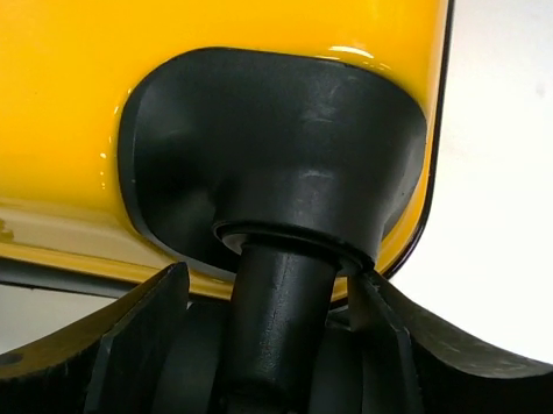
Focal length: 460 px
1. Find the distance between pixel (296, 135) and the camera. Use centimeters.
11.7 centimeters.
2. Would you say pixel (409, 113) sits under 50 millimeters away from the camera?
No.
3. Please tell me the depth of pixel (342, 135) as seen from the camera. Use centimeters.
11.6 centimeters.
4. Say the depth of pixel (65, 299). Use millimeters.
346 millimeters.
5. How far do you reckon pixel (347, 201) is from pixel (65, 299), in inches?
11.7 inches.
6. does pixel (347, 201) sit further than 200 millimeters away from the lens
No.
